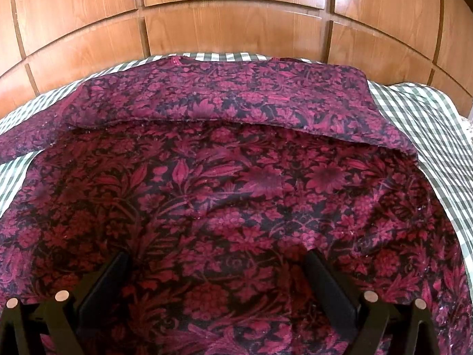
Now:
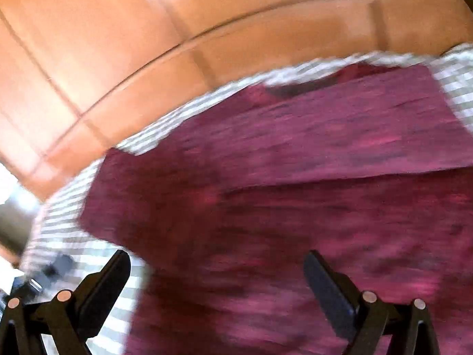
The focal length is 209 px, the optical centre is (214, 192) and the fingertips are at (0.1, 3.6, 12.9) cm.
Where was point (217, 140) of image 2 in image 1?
[123, 82]
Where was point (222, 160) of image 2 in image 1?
[119, 95]
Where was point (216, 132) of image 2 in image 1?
[125, 77]
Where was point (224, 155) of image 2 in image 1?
[122, 91]
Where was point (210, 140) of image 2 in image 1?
[117, 81]
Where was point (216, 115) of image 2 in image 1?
[135, 70]
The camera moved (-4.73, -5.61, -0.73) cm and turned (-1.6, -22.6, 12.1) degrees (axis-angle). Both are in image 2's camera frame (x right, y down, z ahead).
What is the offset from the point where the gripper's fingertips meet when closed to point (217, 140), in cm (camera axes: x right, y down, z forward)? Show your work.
Match in image 1: (123, 82)
Lens distortion: too large to triangulate
Estimated depth ≈ 23.0 cm
Right of the camera ≈ 0.4 cm
Down from the camera ≈ -5.9 cm
Offset = (right, down, depth) - fingertips = (0.4, -5.9, 23.0) - (0.1, 3.6, 12.9) = (0.3, -9.5, 10.1) cm
Would closing now pinch that exact spot? no
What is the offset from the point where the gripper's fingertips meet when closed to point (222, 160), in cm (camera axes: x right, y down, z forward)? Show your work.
Match in image 1: (119, 95)
Lens distortion: too large to triangulate
Estimated depth ≈ 21.8 cm
Right of the camera = (x - centre x) × depth / focal length = (222 - 214) × 21.8 / 209 = 0.8 cm
Down from the camera = (y - centre y) × depth / focal length = (160 - 192) × 21.8 / 209 = -3.3 cm
Offset = (right, down, depth) - fingertips = (0.8, -3.3, 21.8) - (0.1, 3.6, 12.9) = (0.7, -6.9, 8.9) cm
Would closing now pinch that exact spot? no
